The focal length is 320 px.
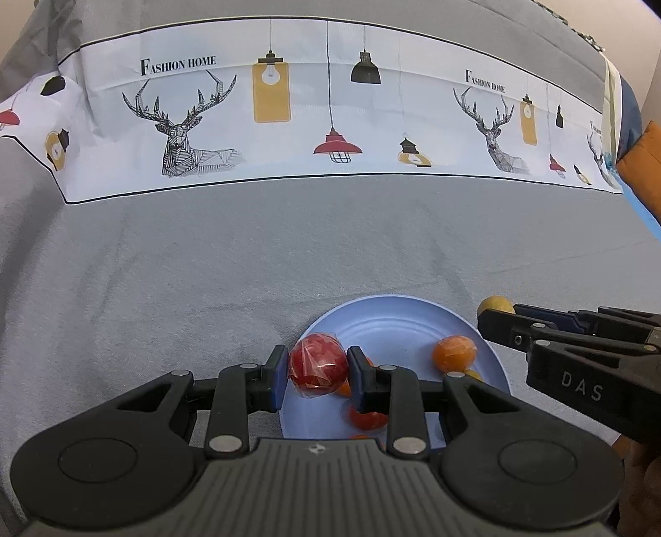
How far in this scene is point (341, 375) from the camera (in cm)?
13.4

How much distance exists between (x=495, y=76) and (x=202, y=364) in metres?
0.77

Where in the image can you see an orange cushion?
(647, 173)

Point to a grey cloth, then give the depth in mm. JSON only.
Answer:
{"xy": [245, 257], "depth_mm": 322}

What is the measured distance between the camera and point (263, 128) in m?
0.46

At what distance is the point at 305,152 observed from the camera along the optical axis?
18.36 inches

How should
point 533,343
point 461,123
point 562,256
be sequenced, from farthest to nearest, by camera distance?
point 461,123 → point 562,256 → point 533,343

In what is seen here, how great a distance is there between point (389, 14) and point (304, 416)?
0.63 meters

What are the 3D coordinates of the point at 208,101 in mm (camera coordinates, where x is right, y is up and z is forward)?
(-194, 271, 426)

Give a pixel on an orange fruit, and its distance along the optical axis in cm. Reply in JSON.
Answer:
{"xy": [453, 354], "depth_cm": 24.4}

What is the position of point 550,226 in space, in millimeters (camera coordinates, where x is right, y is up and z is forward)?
(400, 79, 463)

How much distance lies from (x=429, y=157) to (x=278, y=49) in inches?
12.80

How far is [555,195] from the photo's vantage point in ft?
1.82

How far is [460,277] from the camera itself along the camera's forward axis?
34.6 cm

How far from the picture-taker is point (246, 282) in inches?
11.88

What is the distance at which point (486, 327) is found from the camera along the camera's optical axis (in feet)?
0.55

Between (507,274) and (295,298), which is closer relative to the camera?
(295,298)

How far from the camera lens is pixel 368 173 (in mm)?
462

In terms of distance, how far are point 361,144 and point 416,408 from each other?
1.603 feet

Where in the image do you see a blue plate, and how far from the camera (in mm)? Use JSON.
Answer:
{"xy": [396, 320], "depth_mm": 283}

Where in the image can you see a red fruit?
[367,419]
